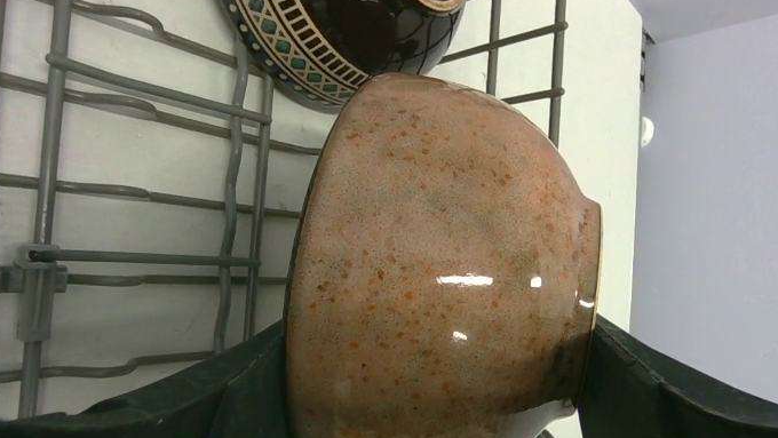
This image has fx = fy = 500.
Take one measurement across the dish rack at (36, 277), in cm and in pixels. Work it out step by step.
Physical size ≈ 12.2 cm
Opposite edges: (146, 10), (146, 365)
Apparent size = 365 - 10 = 355 px
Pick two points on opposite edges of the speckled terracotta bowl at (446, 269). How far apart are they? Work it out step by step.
Physical size ≈ 6.7 cm
Opposite edges: (292, 270), (594, 314)
Apparent size = √((594 - 292)² + (314 - 270)²) = 305 px
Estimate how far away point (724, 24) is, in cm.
55.9
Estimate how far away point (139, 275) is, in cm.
16.9
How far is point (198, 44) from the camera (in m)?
0.182
